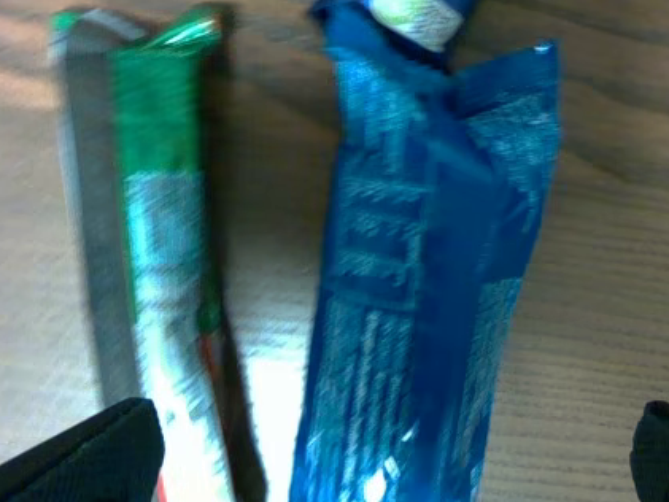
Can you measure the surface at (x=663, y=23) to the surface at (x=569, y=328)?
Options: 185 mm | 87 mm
87 mm
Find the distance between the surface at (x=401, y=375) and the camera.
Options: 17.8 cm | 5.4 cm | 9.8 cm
9.8 cm
